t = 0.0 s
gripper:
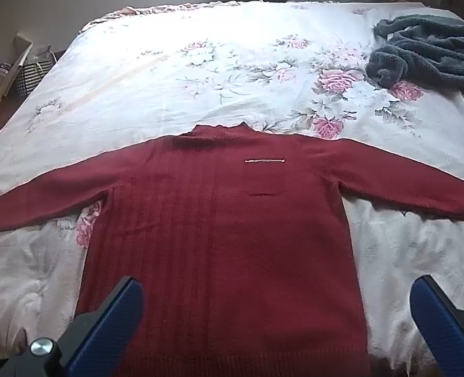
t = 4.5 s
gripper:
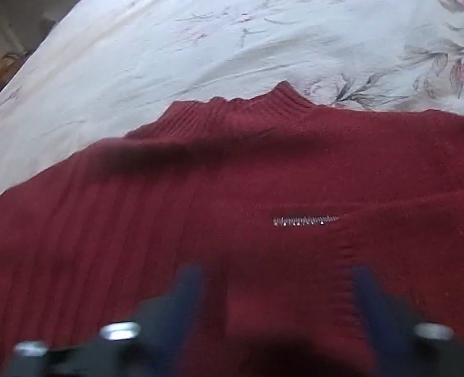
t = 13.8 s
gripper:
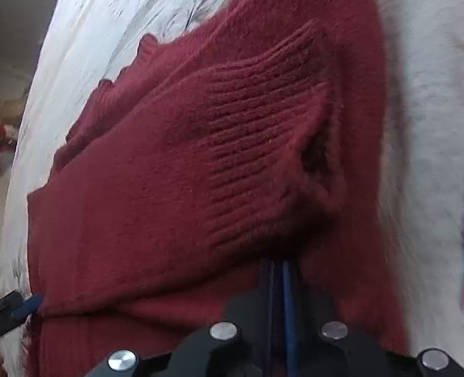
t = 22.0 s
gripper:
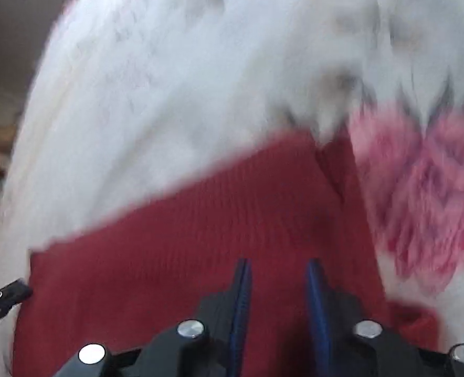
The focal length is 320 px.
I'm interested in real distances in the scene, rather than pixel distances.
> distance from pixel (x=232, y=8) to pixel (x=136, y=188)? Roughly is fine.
~20 centimetres
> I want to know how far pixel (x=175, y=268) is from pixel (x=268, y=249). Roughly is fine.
~7 centimetres
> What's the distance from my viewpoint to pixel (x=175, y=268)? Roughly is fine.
~21 centimetres
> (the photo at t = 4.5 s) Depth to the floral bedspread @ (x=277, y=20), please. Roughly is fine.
~40 centimetres
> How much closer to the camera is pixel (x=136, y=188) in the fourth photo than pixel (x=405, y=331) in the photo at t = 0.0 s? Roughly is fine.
10 centimetres
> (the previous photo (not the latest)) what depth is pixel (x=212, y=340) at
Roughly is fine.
~7 centimetres
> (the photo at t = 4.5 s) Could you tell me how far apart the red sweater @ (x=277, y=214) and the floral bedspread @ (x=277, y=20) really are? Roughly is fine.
~32 centimetres
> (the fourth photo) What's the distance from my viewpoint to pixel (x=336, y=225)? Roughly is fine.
~14 centimetres
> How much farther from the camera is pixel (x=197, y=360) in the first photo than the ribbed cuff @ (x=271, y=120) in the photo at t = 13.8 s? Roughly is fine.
29 centimetres
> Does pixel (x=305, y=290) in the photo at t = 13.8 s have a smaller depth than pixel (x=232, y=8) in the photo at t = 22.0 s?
Yep
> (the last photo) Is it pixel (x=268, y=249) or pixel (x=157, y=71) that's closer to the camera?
Pixel (x=268, y=249)
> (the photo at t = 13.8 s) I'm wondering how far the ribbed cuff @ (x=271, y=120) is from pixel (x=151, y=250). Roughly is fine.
~8 centimetres
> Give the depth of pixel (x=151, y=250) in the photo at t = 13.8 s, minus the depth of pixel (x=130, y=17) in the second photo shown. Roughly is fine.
-48 centimetres
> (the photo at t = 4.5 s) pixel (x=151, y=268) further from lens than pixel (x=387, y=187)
Yep
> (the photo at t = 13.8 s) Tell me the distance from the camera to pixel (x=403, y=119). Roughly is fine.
~10 centimetres
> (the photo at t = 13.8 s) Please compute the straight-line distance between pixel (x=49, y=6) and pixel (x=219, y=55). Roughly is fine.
~226 centimetres
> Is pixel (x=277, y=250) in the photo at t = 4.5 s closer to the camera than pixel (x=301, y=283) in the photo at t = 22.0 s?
Nope
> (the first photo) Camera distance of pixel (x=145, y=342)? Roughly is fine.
~43 centimetres
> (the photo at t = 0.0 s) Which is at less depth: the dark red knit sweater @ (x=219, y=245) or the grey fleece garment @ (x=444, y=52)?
The dark red knit sweater
